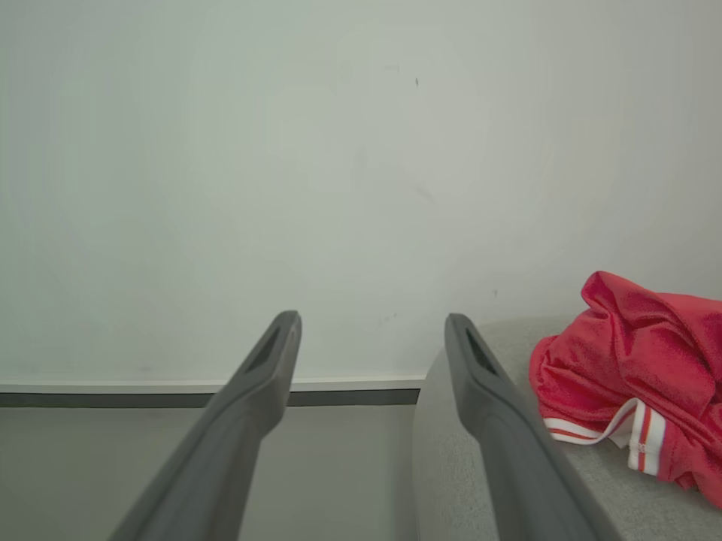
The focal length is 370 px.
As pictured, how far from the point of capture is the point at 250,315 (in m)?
0.68

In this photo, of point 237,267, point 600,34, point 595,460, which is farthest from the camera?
point 237,267

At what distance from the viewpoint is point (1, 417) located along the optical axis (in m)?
0.76

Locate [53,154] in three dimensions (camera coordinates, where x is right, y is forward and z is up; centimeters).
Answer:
(-47.7, 58.8, 18.0)

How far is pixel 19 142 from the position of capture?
1.909ft

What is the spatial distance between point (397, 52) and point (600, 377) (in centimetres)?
48.0

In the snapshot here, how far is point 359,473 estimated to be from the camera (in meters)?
0.60

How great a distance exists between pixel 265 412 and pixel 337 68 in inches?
21.40

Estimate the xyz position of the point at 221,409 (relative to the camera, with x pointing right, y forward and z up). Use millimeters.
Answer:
(-29, 74, -29)

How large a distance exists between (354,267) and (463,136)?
0.875 ft

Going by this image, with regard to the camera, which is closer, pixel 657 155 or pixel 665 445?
pixel 665 445

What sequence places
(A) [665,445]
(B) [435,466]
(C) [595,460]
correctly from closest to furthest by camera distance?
(A) [665,445], (C) [595,460], (B) [435,466]

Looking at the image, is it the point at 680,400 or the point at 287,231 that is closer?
the point at 680,400

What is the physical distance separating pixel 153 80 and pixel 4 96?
0.775ft

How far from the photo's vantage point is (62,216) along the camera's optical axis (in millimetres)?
623

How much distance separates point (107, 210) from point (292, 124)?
0.34 metres

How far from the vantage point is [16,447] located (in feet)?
2.24

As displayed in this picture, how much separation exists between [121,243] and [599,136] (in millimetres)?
782

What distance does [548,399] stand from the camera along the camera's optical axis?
25.0 centimetres

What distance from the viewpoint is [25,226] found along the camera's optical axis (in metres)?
0.63

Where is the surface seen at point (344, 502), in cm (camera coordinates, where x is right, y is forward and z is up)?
(-2.9, 55.6, -37.0)

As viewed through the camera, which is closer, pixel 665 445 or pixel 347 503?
pixel 665 445

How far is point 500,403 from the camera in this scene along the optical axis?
7.3 cm
